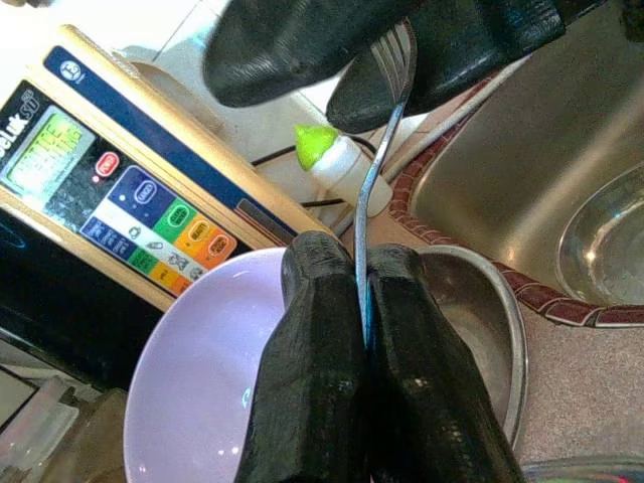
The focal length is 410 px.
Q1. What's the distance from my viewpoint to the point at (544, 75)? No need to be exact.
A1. I'd estimate 39 cm.

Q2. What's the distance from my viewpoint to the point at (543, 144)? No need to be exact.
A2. I'd estimate 40 cm.

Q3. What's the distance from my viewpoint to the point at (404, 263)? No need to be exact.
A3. I'd estimate 9 cm.

